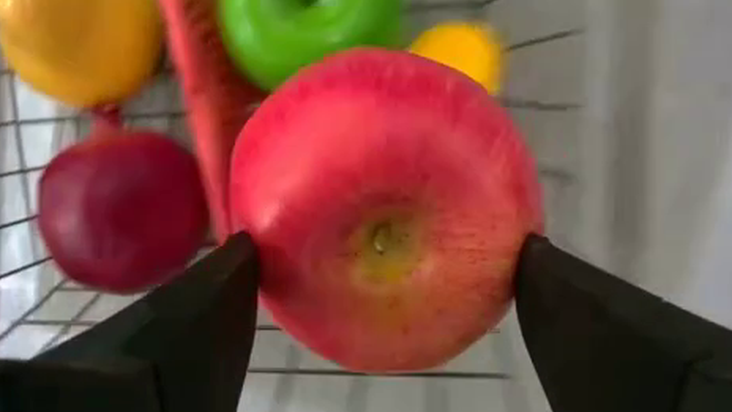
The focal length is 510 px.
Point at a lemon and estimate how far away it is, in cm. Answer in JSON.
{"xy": [461, 51], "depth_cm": 21.5}
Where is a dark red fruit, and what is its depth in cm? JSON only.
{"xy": [123, 210], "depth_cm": 21.5}
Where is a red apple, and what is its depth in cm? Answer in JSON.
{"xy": [384, 206], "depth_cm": 9.6}
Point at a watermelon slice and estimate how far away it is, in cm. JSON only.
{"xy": [191, 70], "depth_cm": 20.0}
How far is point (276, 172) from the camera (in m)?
0.098
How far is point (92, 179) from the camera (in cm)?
21.2
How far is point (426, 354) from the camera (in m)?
0.103
